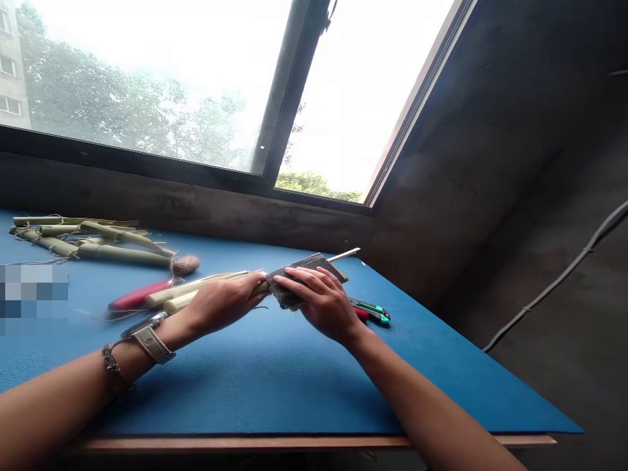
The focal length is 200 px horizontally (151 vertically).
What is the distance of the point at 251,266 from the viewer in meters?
0.824

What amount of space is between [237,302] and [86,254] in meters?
0.393

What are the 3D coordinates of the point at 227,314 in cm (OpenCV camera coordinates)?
(-10.2, 12.4, 22.8)

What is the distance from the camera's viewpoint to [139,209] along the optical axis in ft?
2.010

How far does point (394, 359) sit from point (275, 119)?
799mm

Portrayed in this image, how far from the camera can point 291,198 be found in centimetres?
74.5

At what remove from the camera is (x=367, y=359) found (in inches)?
9.78

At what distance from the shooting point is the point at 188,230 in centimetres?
68.7

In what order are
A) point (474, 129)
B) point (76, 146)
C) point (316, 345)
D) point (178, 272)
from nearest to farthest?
point (316, 345)
point (178, 272)
point (76, 146)
point (474, 129)

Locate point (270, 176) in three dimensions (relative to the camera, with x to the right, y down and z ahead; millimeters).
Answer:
(-155, -272, 693)

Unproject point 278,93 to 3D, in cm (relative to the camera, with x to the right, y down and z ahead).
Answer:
(-11.1, -57.0, 60.7)

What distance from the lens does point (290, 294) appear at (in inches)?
10.58

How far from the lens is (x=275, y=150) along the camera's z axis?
26.16 inches

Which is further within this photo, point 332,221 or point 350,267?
point 332,221

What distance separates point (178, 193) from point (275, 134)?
414 millimetres

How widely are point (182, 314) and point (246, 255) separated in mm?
604

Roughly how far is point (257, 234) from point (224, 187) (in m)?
0.257

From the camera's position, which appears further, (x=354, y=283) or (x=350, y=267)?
(x=350, y=267)

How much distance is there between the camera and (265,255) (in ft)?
2.696

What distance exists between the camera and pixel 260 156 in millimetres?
678

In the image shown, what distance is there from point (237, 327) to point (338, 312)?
0.163m

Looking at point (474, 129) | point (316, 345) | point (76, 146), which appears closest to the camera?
point (316, 345)
